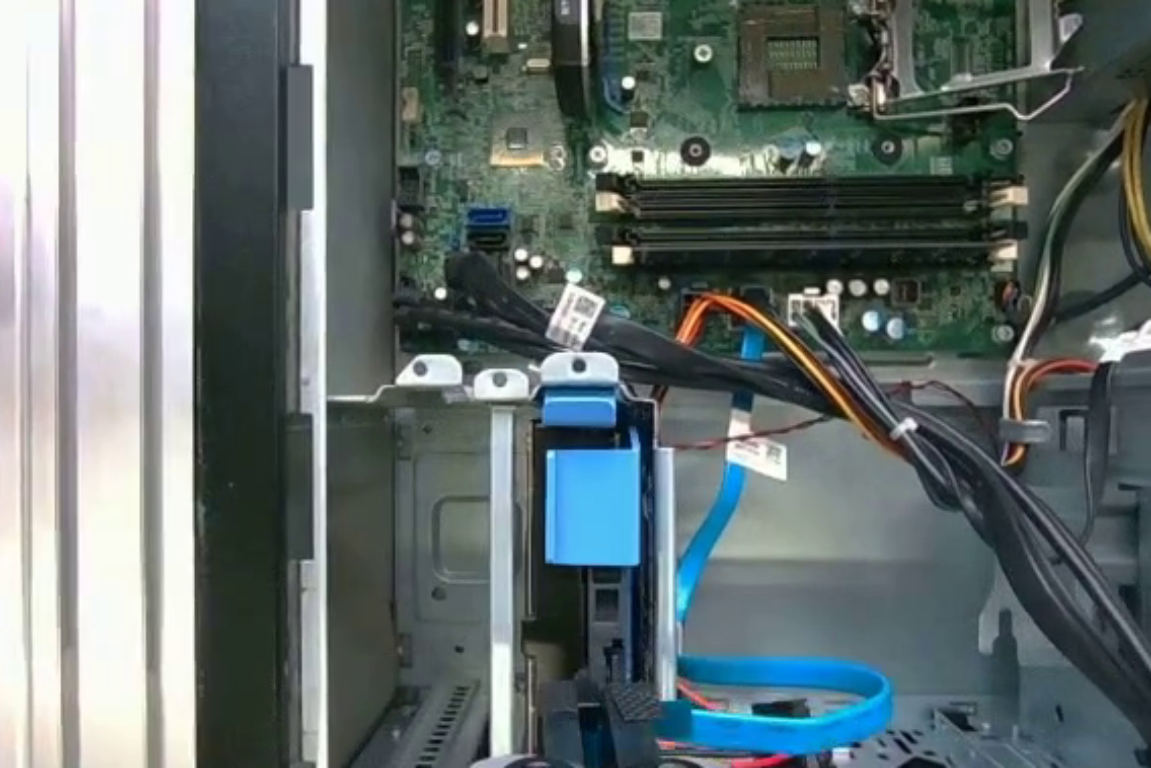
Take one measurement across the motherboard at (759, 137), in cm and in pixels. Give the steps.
Actual span ≈ 24.3 cm
Edge pixels: (400, 137), (1018, 137)
Span in pixels = 1018 - 400 = 618 px
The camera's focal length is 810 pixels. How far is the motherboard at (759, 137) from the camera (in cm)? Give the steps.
Distance from the camera = focal length · actual span / span in pixels = 810 · 24.3 / 618 = 31.8 cm
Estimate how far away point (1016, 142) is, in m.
0.309
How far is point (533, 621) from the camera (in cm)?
18.7
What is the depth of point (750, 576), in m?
0.335
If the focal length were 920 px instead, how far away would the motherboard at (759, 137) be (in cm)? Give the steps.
Distance from the camera = focal length · actual span / span in pixels = 920 · 24.3 / 618 = 36.2 cm
